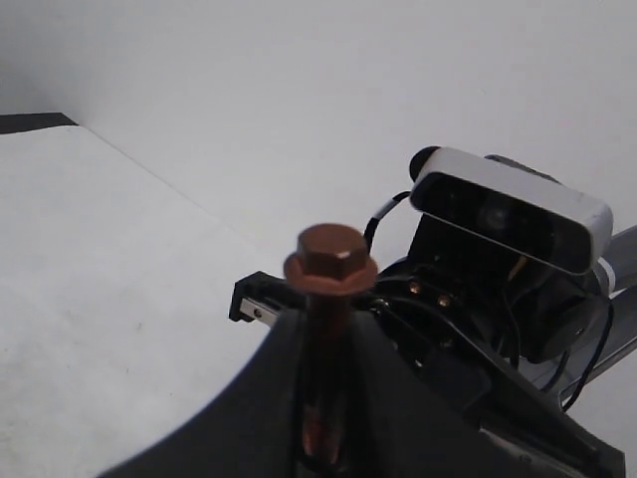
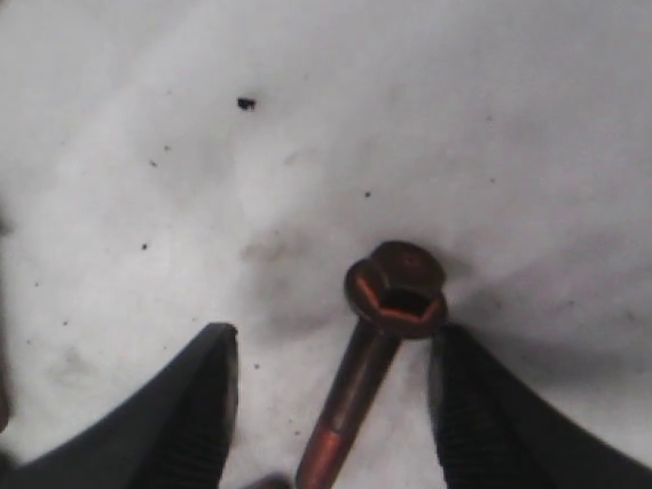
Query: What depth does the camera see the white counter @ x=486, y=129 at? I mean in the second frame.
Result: Roughly 0.101 meters.
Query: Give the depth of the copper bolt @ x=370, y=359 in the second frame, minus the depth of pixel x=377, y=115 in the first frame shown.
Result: -0.541 meters.
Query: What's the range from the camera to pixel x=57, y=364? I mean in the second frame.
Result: Roughly 0.164 meters.
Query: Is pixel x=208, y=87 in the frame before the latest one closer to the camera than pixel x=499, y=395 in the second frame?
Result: No.
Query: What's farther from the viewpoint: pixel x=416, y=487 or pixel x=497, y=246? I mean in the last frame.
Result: Pixel x=416, y=487.
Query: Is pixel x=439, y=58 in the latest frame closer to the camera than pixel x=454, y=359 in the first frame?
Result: Yes.
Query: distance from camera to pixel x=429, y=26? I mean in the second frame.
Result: Roughly 0.097 meters.
